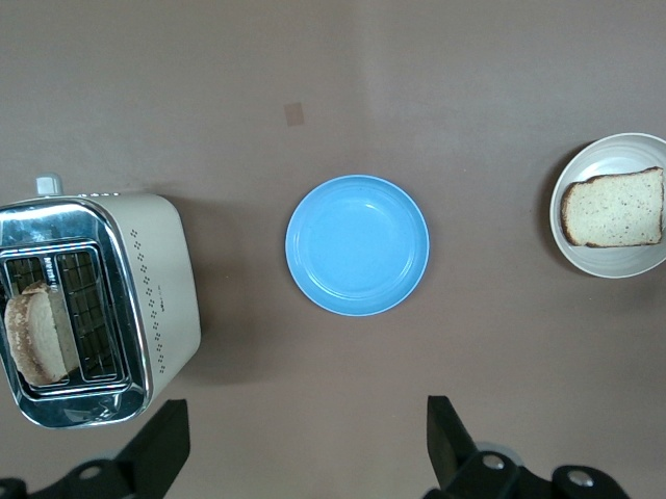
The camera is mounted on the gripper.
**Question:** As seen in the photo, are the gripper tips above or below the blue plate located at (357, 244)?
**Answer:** below

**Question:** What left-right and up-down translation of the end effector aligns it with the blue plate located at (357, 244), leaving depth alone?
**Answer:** 4.0 centimeters to the right / 3.9 centimeters up

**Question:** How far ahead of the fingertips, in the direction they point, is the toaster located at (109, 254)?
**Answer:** ~24.4 centimeters

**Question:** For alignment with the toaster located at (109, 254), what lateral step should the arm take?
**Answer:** 21.9 centimeters to the left

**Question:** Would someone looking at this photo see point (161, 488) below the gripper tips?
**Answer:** yes

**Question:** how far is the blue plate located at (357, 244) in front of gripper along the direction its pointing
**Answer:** ~41.7 centimeters

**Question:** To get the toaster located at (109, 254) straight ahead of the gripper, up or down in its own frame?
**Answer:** up

